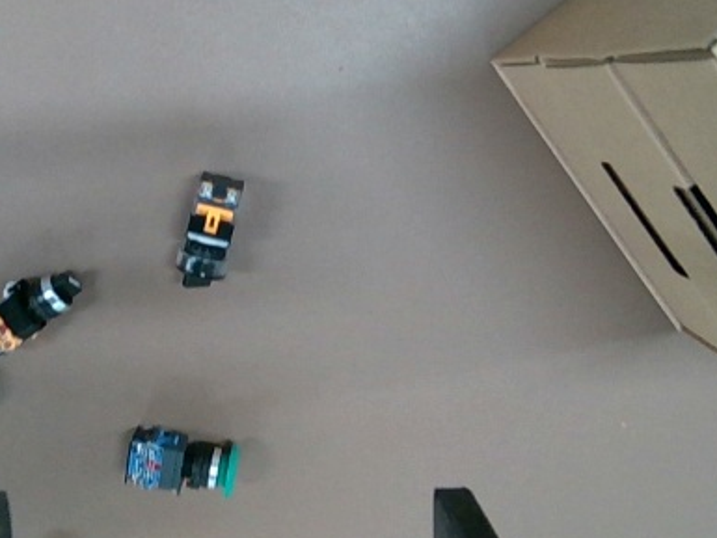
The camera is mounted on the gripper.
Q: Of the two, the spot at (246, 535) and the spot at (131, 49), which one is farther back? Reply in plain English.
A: Between the spot at (246, 535) and the spot at (131, 49), the greater distance from the camera belongs to the spot at (246, 535).
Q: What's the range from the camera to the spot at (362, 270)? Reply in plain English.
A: The scene depth at the spot at (362, 270) is 51.3 centimeters.
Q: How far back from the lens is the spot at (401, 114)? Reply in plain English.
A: Relative to the camera, the spot at (401, 114) sits at a depth of 48.7 centimeters.
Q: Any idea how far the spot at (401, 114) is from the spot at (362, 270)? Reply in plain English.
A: distance from the spot at (401, 114) to the spot at (362, 270) is roughly 11.1 centimeters
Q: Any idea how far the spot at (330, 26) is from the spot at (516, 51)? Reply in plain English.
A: The distance from the spot at (330, 26) to the spot at (516, 51) is 11.8 centimeters.
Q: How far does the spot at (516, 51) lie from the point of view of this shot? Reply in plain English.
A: From the viewpoint of this photo, the spot at (516, 51) is 45.0 centimeters away.
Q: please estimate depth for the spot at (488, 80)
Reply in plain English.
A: The distance between the camera and the spot at (488, 80) comes out to 48.9 centimeters.
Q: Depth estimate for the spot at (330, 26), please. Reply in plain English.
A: From the viewpoint of this photo, the spot at (330, 26) is 46.6 centimeters away.
